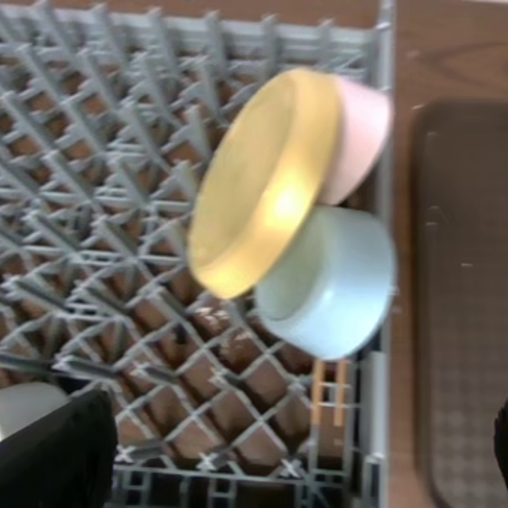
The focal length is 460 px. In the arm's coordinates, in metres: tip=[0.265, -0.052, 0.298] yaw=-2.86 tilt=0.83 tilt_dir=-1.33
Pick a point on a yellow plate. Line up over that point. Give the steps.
Yellow plate: at (273, 157)
Going straight down, the gripper lands at: (289, 429)
Error right in the picture: about -0.014 m
Error up in the picture: about 0.157 m
Picture right, in the arm's axes = (cos(yaw), sin(yaw)) = (cos(-2.86), sin(-2.86)) = (-0.961, -0.278)
Picture up, in the arm's axes = (-sin(yaw), cos(yaw)) = (0.278, -0.961)
Move = error right * picture right + error up * picture up = -0.014 * (-0.961, -0.278) + 0.157 * (0.278, -0.961) = (0.057, -0.147) m
Goal = tip + move = (0.265, -0.052) + (0.057, -0.147) = (0.322, -0.199) m
Length of the move = sqrt(0.057^2 + (-0.147)^2) = 0.158 m
Lined up already (within 0.02 m)? 0.158 >= 0.02, so no
